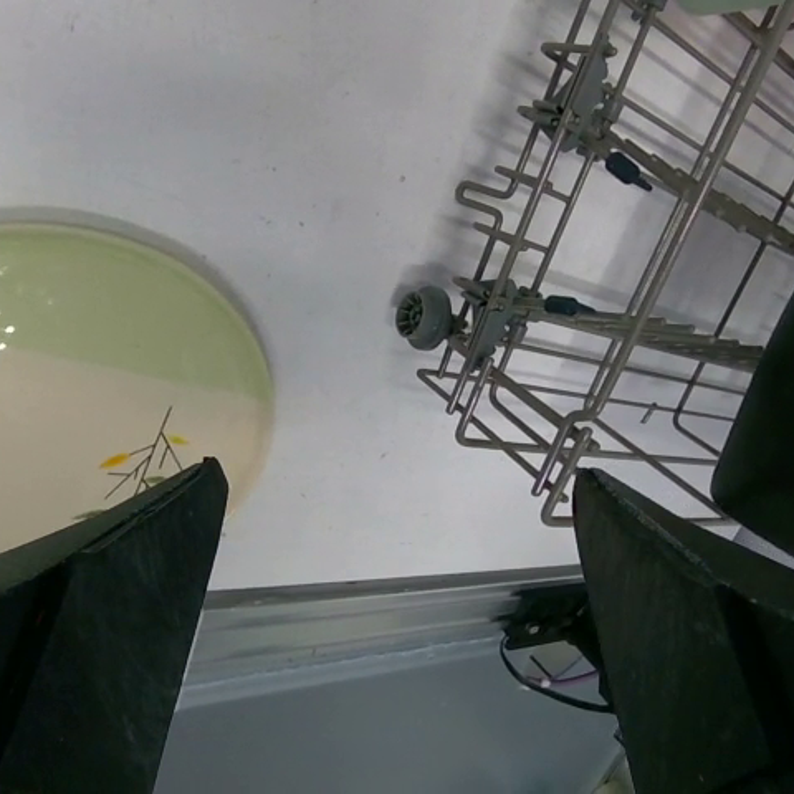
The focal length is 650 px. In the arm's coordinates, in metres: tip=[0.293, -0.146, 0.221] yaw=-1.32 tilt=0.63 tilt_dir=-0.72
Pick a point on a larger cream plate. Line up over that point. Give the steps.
Larger cream plate: pixel (73, 368)
Spot straight below the gripper: (185, 240)
Offset right in the picture: about -0.061 m
Offset up in the picture: about -0.049 m
Picture right, in the arm's axes = (cos(yaw), sin(yaw)) = (cos(-1.32), sin(-1.32)) = (0.248, -0.969)
Picture up, in the arm's axes = (-sin(yaw), cos(yaw)) = (0.969, 0.248)
Move = offset right * picture right + offset up * picture up = -0.061 * (0.248, -0.969) + (-0.049) * (0.969, 0.248) = (-0.063, 0.047) m
Goal = tip + move = (0.293, -0.146) + (-0.063, 0.047) = (0.230, -0.099) m
Distance to move = sqrt((-0.063)^2 + 0.047^2) = 0.079 m
Lined up to begin with (within 0.02 m)? 0.079 >= 0.02, so no
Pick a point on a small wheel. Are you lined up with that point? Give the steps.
Small wheel: pixel (422, 313)
Spot straight below the gripper: (185, 240)
Offset right in the picture: about 0.110 m
Offset up in the picture: about -0.048 m
Picture right, in the arm's axes = (cos(yaw), sin(yaw)) = (cos(-1.32), sin(-1.32)) = (0.248, -0.969)
Picture up, in the arm's axes = (-sin(yaw), cos(yaw)) = (0.969, 0.248)
Move = offset right * picture right + offset up * picture up = 0.110 * (0.248, -0.969) + (-0.048) * (0.969, 0.248) = (-0.019, -0.118) m
Goal = tip + move = (0.293, -0.146) + (-0.019, -0.118) = (0.274, -0.264) m
Distance to move = sqrt((-0.019)^2 + (-0.118)^2) = 0.120 m
Lined up (within 0.02 m)? 0.120 >= 0.02, so no
